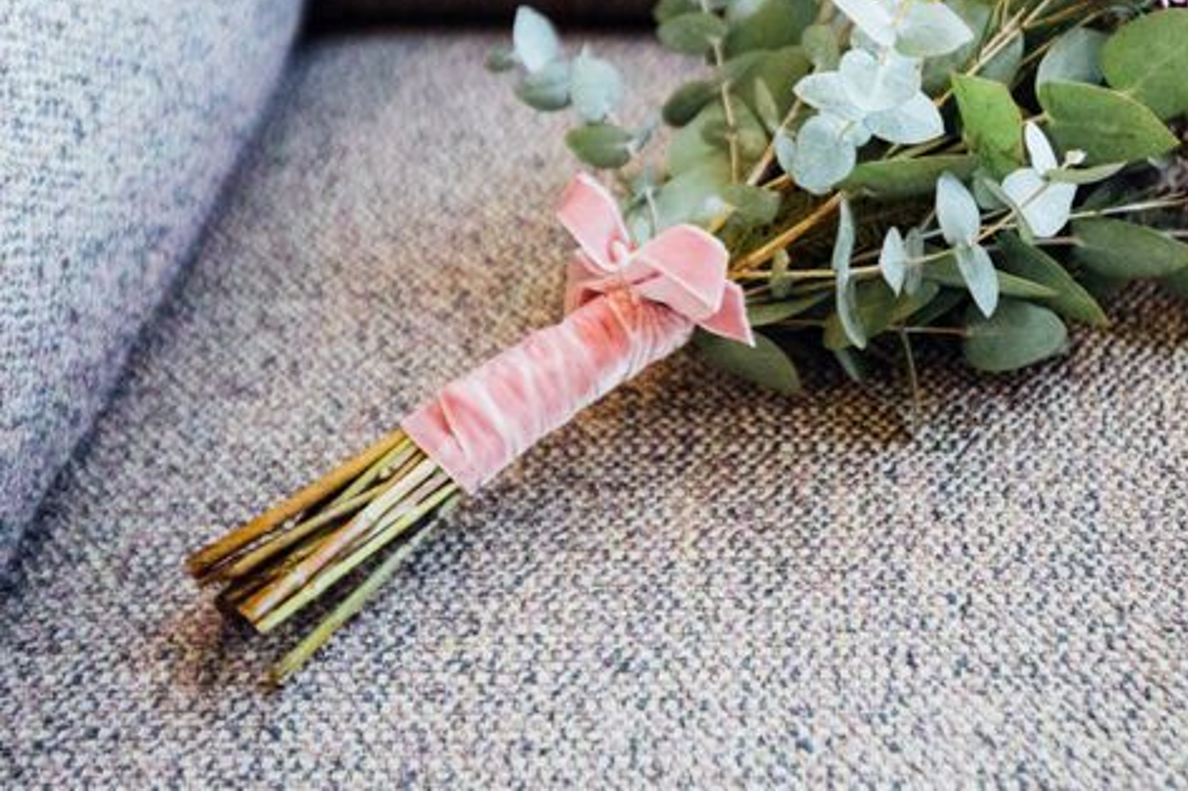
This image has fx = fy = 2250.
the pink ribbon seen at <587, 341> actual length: 0.115 meters
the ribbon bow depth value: 0.722 meters
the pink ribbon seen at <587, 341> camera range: 0.727 meters
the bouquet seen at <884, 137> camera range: 0.696 meters
